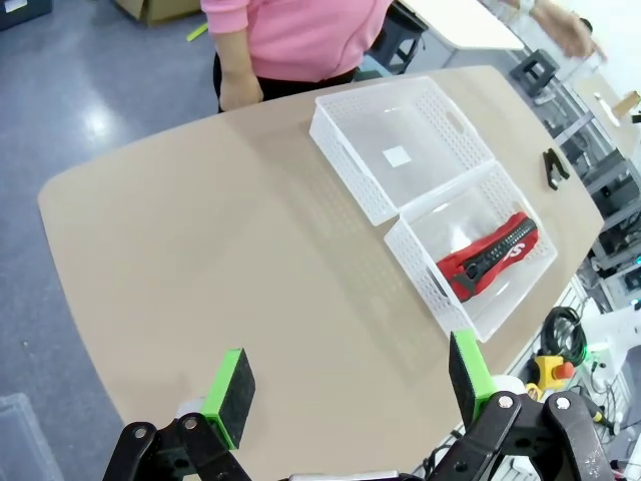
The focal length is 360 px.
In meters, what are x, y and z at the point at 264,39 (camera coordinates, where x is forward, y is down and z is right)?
(0.595, -0.384, -0.107)

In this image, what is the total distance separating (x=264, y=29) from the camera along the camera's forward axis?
0.574 m

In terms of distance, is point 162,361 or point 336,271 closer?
point 162,361

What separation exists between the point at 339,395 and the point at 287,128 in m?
0.413

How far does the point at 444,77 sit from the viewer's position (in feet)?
2.643

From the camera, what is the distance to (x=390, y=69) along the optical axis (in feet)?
6.439

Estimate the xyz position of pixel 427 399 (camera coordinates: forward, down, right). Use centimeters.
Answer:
(47.1, 21.7, 14.9)

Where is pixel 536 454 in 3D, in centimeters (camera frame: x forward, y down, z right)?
(8.2, 6.2, 6.4)

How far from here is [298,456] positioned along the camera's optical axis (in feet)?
1.272

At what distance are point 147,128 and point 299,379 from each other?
5.012 feet

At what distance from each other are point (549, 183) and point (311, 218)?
66.6 centimetres

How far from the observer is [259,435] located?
0.384m

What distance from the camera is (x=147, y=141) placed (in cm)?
47.9

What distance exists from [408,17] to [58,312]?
2068 millimetres

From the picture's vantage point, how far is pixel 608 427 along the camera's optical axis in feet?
2.357

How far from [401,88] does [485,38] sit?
0.770 m

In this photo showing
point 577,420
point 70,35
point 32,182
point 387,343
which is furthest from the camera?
point 70,35

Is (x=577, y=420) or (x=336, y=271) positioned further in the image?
(x=336, y=271)

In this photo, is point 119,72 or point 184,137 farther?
point 119,72

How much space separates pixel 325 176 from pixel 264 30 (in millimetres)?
305

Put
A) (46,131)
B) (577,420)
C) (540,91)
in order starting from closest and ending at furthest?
(577,420) < (46,131) < (540,91)

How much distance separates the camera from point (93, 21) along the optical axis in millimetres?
1680

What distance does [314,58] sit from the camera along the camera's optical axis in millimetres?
654
